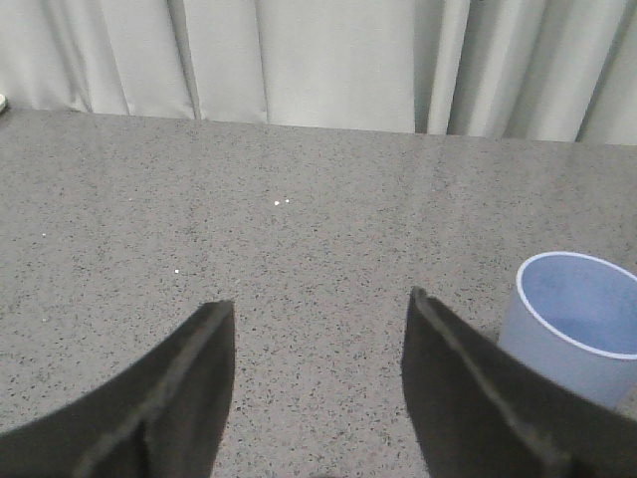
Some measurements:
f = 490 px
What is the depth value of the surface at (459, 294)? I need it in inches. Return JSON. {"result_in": 16.2}
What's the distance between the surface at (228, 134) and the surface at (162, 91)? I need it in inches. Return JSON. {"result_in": 4.0}
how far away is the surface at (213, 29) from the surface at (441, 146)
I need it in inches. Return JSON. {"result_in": 12.2}
